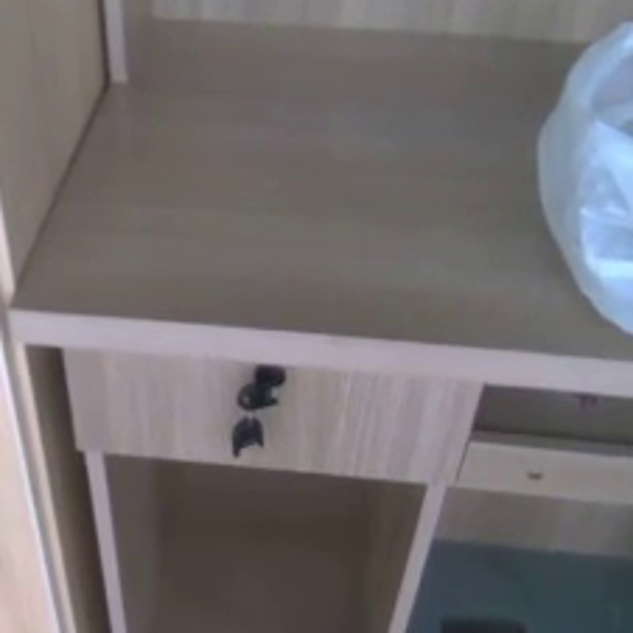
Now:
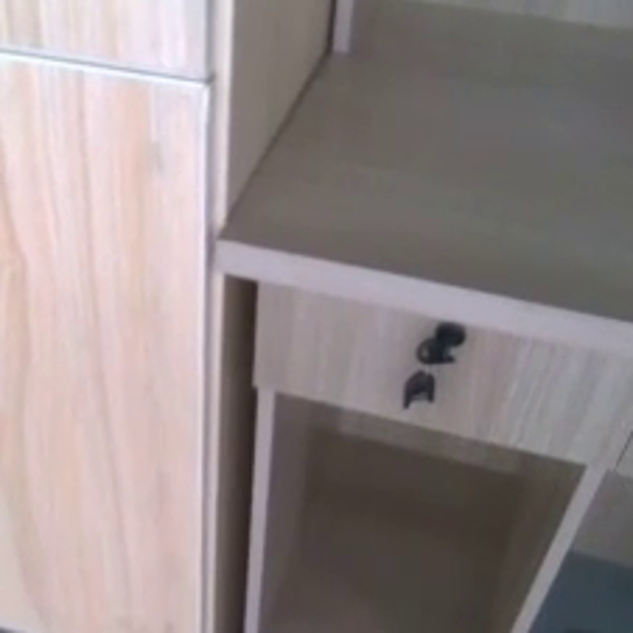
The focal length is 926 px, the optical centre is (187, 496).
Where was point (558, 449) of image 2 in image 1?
[397, 472]
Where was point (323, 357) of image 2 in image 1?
[144, 414]
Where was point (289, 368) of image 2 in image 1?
[111, 429]
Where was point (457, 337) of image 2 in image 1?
[278, 378]
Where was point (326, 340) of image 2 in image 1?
[144, 395]
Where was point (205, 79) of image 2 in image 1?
out of view
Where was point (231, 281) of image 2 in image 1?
[32, 350]
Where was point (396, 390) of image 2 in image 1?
[224, 438]
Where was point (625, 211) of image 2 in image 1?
[425, 224]
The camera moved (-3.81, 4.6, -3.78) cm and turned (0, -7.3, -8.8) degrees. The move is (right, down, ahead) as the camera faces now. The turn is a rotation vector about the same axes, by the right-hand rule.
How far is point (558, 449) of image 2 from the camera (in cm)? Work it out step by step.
Same point in image 1: (397, 472)
Lens distortion: small
With the camera's turn undone = (397, 472) rotated by (0, 7.3, 8.8) degrees = (526, 514)
Shift in y = 514 - 449 = 65 px
Pixels from centre = 514 - 496 = 18 px
Depth = (focal length · move down - pixels from centre · move ahead) / shift = (926 · 4.6 - 18 · (-3.78)) / 65 = (4259.6 - (-68.04)) / 65 = 4327.64 / 65 = 66.6 cm
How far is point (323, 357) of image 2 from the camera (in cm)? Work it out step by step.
Same point in image 1: (144, 414)
Lens distortion: small
With the camera's turn undone = (144, 414) rotated by (0, 7.3, 8.8) degrees = (275, 417)
Shift in y = 417 - 357 = 60 px
Pixels from centre = 417 - 496 = -79 px
Depth = (focal length · move down - pixels from centre · move ahead) / shift = (926 · 4.6 - (-79) · (-3.78)) / 60 = (4259.6 - 298.62) / 60 = 3960.98 / 60 = 66.0 cm
